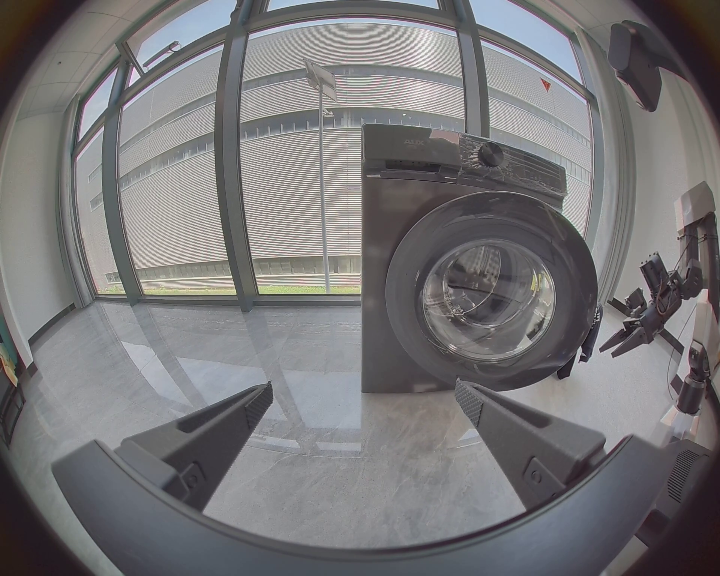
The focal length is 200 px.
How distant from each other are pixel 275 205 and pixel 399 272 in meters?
1.024

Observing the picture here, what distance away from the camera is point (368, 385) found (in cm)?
65.7

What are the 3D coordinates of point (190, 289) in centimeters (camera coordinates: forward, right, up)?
(132.4, -141.6, -1.5)

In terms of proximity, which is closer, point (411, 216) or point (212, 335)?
point (411, 216)

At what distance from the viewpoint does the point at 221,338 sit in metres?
0.970

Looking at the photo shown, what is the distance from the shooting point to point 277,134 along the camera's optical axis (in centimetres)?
92.0

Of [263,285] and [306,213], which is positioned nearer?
[306,213]

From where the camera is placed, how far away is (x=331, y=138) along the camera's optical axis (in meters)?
0.942

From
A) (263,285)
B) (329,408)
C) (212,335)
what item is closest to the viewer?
(329,408)

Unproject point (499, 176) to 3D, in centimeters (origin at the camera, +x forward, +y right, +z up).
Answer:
(35.5, 32.8, 26.0)

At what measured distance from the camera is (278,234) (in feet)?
3.898

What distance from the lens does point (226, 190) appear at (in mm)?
917

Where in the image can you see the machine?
[465, 248]

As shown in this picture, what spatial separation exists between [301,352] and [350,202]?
0.878 metres

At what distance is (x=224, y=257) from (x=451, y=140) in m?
1.460

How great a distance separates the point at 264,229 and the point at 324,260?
0.447 metres

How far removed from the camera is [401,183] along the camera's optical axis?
38.6cm

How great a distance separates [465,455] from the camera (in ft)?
1.451
